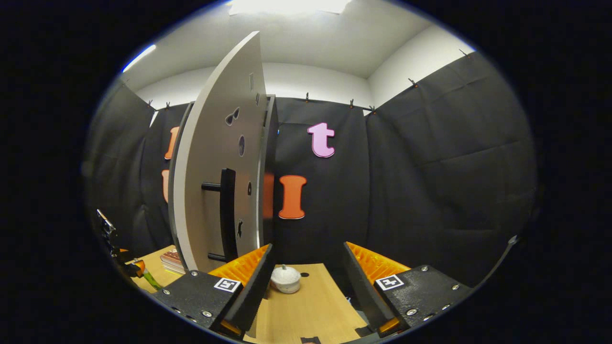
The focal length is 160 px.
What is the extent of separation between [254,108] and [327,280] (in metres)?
0.95

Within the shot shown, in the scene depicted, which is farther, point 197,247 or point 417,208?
point 417,208

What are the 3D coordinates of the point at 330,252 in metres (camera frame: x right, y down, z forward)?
(0.157, 0.602, 0.923)

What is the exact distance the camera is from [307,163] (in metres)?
1.01

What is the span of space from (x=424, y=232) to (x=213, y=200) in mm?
1000

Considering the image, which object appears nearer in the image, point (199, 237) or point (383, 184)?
point (199, 237)

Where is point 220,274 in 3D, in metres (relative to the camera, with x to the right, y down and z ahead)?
(-0.064, 0.083, 0.076)

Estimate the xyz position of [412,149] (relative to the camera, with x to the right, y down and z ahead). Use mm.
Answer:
(692, -197, 818)

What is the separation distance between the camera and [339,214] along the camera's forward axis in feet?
3.26

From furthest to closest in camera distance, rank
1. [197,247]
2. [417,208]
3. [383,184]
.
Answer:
[383,184]
[417,208]
[197,247]

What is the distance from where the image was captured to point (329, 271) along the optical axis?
2.924 ft

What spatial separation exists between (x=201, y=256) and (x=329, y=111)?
1.29 m

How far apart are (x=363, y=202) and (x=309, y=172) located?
468 millimetres

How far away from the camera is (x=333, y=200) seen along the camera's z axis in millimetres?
1003

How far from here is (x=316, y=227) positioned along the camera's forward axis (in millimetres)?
945

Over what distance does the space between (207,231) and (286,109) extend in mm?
1147

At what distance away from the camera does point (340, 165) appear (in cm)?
106.6

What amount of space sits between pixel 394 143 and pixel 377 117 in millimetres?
382

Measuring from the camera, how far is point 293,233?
910 mm

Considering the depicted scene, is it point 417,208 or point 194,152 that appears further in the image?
point 417,208

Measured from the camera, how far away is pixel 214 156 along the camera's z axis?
6.98 inches

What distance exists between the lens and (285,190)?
0.93 meters

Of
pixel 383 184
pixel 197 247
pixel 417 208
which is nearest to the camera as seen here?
pixel 197 247
